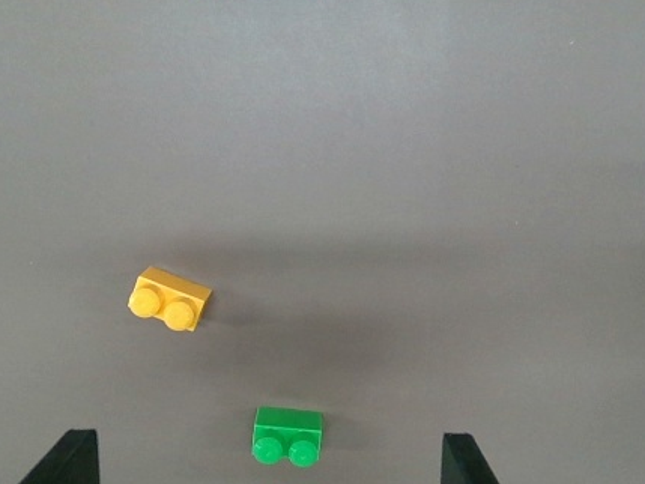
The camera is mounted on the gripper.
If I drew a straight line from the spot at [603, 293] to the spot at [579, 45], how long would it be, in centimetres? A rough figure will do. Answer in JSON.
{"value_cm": 23}
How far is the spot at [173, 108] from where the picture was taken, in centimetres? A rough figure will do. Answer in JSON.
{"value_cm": 51}
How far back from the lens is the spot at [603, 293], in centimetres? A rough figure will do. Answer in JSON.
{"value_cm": 56}
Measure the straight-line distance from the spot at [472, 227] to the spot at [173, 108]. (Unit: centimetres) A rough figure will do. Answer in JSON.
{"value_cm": 29}
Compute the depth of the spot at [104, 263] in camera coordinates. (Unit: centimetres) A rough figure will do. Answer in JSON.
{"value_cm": 54}
